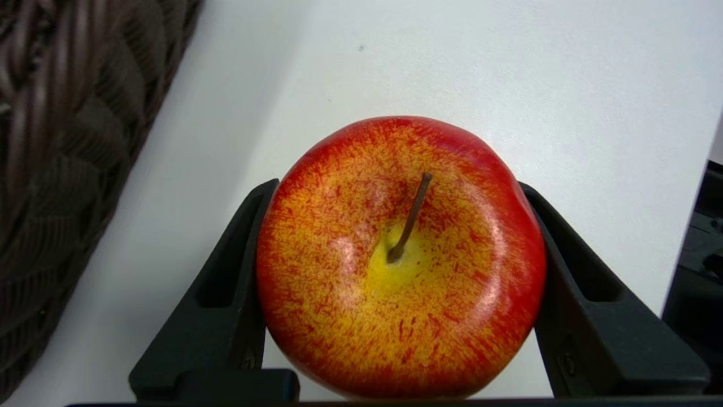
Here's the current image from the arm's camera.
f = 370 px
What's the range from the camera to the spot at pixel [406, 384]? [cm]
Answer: Around 7.1 centimeters.
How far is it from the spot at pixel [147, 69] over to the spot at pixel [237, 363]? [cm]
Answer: The distance is about 13.9 centimeters.
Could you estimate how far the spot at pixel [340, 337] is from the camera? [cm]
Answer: Somewhere near 7.3 centimeters.
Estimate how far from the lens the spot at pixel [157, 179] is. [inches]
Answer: About 7.0 inches from the camera.
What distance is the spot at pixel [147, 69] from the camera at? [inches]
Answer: Somewhere near 6.0 inches.
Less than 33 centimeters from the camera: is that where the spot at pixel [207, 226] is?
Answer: yes
